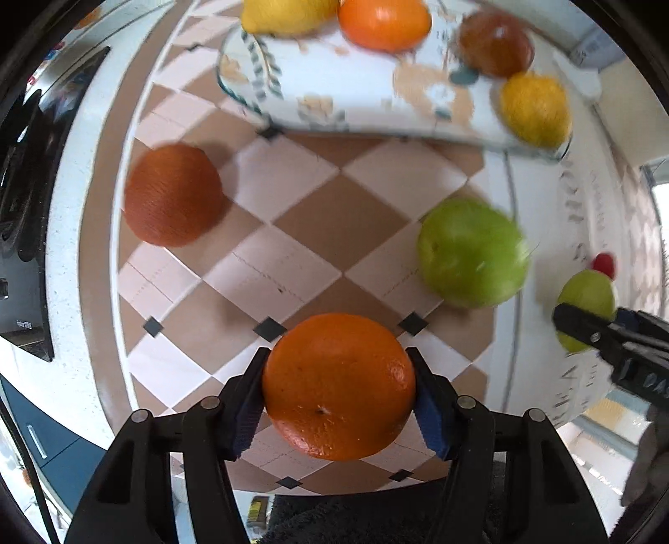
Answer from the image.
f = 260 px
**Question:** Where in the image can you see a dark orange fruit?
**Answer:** (170, 194)

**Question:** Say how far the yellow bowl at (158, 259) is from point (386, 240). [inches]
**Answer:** yellow bowl not visible

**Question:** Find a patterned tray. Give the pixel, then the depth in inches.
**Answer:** (376, 100), 5.3 in

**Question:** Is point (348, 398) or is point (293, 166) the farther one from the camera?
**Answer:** point (293, 166)

